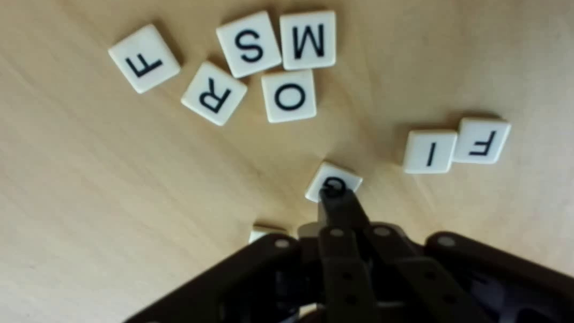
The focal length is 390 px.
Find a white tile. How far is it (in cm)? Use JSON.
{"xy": [142, 56], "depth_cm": 13.7}
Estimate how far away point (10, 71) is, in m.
0.14
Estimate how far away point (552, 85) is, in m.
0.15
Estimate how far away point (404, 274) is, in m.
0.10
